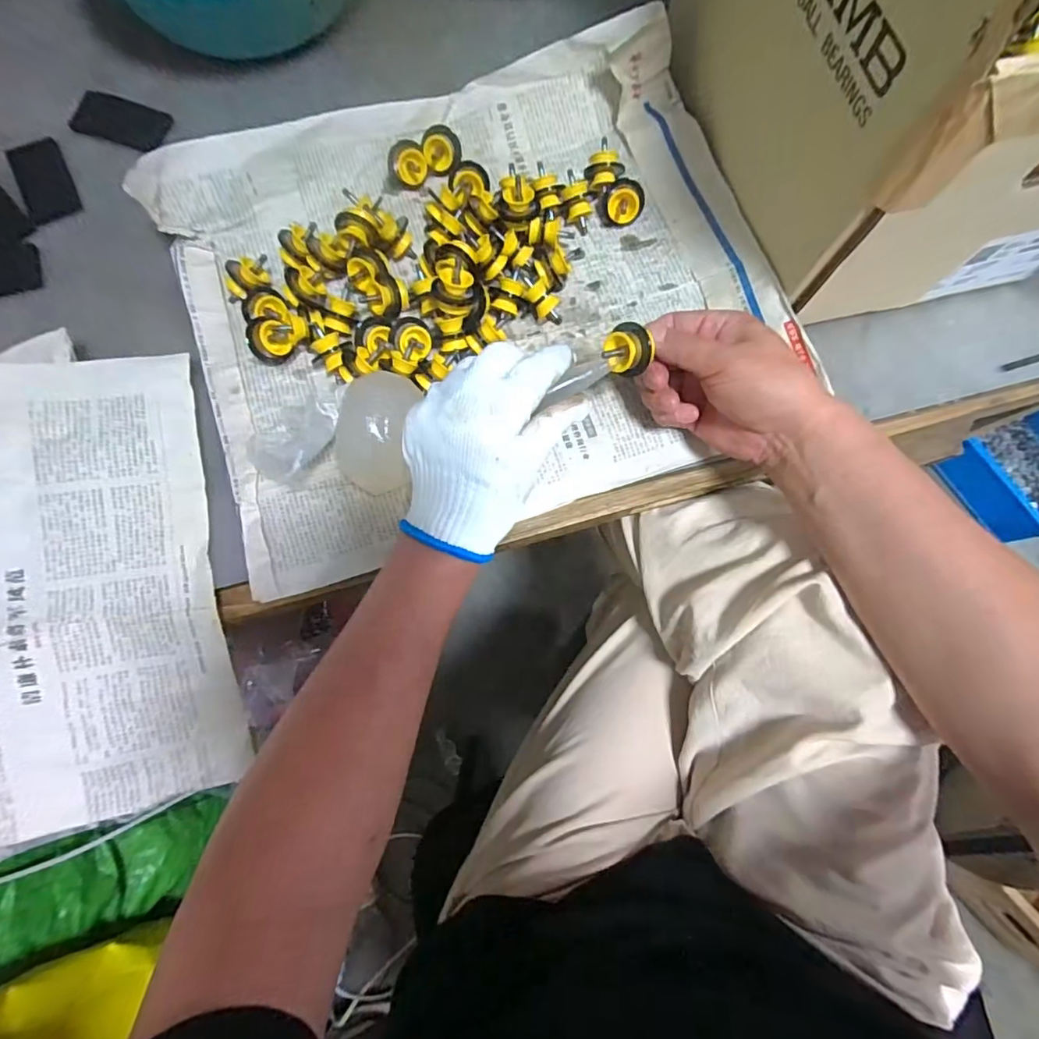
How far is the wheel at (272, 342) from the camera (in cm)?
39.5
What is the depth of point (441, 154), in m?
0.429
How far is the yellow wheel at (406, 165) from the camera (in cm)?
43.6
